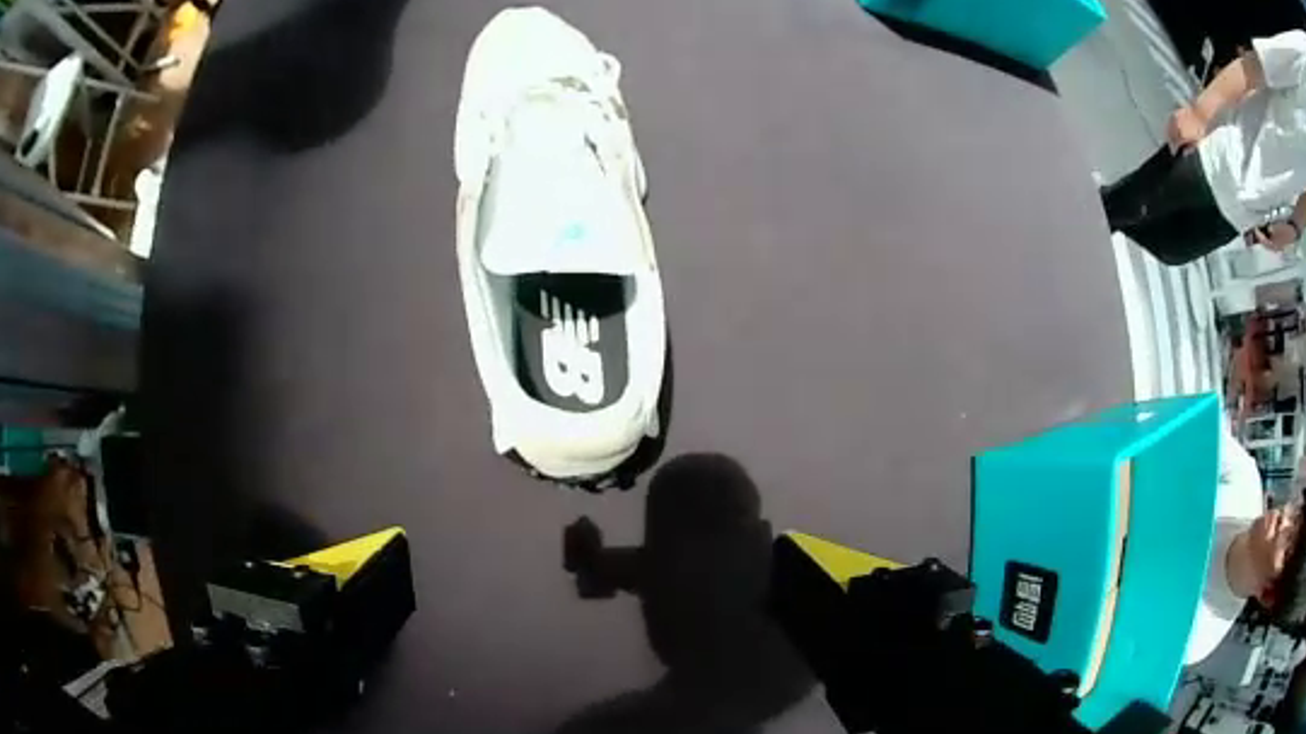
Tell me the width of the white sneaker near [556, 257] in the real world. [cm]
8.5 centimetres
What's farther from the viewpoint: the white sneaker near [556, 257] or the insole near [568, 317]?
The insole
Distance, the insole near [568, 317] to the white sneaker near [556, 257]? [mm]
60 millimetres
